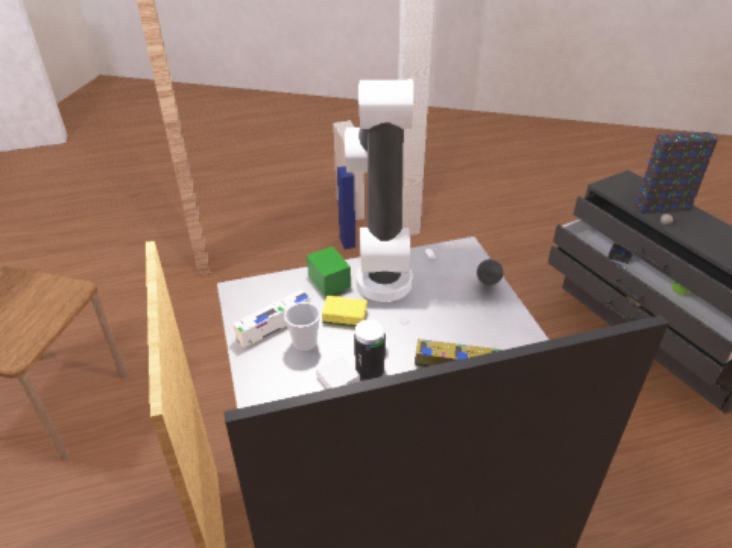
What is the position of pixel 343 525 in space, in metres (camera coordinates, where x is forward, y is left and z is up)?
(1.170, 0.041, -0.468)

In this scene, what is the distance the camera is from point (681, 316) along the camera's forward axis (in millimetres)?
2117

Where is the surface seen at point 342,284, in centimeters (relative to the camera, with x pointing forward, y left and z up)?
(156.9, 5.9, -2.6)

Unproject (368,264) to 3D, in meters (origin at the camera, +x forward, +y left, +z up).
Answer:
(1.491, -0.005, 0.022)

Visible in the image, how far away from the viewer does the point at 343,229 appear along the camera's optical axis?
297.8 centimetres

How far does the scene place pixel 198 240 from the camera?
9.125ft

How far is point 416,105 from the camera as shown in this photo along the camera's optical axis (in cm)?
270.2

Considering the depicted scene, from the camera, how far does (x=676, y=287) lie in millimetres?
2267

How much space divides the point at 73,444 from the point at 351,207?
1.505 m

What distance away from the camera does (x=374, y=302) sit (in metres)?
1.546

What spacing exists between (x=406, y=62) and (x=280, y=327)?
4.987 ft

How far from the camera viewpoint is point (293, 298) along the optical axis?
4.868 feet

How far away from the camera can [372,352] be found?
1295 mm

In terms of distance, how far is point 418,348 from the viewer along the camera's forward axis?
4.507 feet

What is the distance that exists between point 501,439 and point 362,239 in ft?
1.879

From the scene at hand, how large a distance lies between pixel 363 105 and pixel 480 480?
806mm

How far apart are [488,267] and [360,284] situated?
12.43 inches

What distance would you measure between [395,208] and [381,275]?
17.2cm
